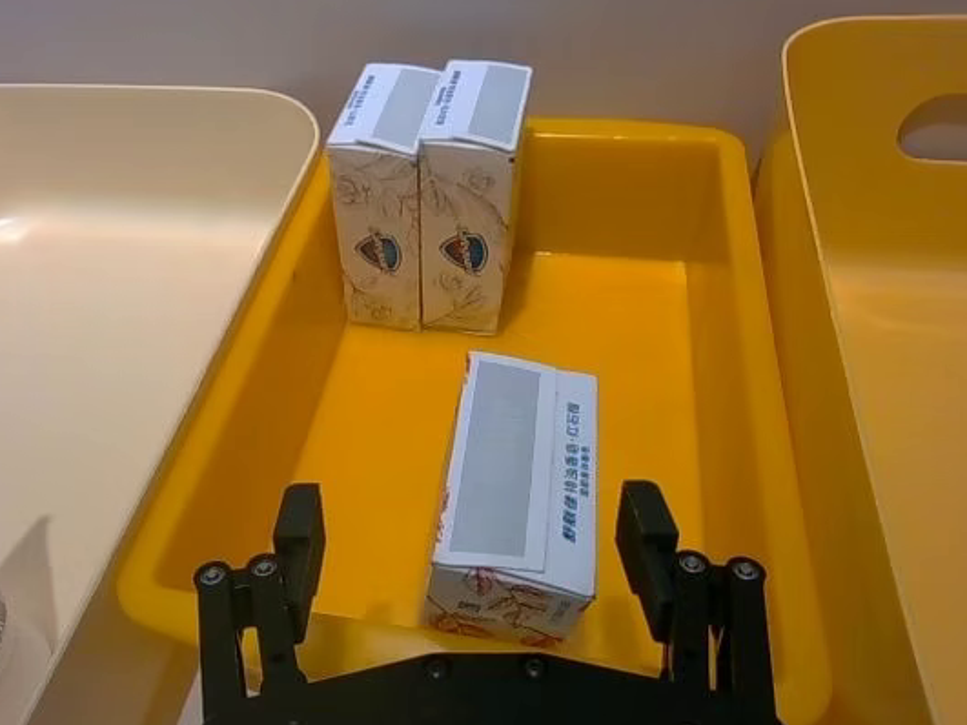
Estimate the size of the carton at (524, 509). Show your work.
Real span: about 6.8 cm
Opposite edges: (503, 638), (548, 367)
Span in the image = sqrt((548 - 503)^2 + (638 - 367)^2) = 275 px
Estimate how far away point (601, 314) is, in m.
0.34
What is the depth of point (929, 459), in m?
0.28
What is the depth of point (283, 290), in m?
0.26
